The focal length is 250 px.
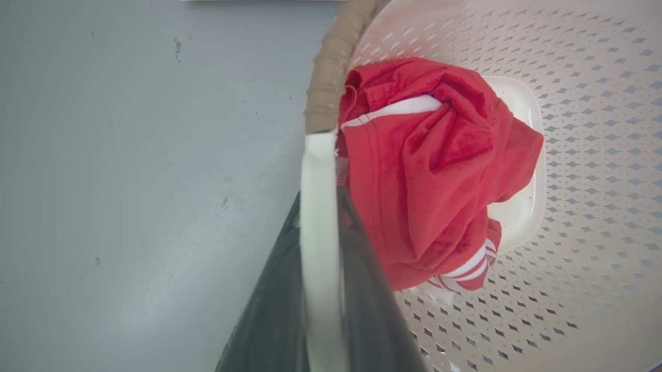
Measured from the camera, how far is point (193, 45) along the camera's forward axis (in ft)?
1.476

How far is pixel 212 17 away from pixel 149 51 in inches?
5.07

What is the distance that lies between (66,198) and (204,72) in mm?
330

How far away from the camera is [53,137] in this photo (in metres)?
0.422

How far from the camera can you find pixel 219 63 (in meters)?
0.453

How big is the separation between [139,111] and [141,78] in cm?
5.9

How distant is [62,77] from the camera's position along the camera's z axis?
1.378 ft

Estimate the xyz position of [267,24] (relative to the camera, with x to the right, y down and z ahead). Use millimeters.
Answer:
(-117, -282, 466)

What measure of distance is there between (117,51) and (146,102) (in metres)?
0.103

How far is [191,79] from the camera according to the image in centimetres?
45.1

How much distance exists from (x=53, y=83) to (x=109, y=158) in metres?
0.166

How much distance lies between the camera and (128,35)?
434 millimetres

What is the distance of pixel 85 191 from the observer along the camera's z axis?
1.406 ft

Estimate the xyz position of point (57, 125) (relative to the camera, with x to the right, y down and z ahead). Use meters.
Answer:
(-0.484, -0.090, 0.422)

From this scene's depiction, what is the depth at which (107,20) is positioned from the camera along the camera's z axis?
1.400 ft

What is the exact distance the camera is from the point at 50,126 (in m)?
0.421

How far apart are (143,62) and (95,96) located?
0.104m

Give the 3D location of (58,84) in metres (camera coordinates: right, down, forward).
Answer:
(-0.480, -0.162, 0.419)
